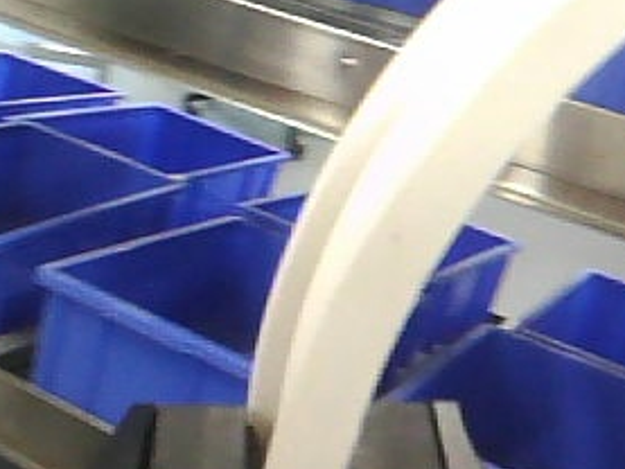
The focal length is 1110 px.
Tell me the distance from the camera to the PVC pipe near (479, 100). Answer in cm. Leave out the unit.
8.5

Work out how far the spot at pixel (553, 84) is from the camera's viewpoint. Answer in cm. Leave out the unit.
8.4

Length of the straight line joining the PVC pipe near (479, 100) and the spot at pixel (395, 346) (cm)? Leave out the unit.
154.8

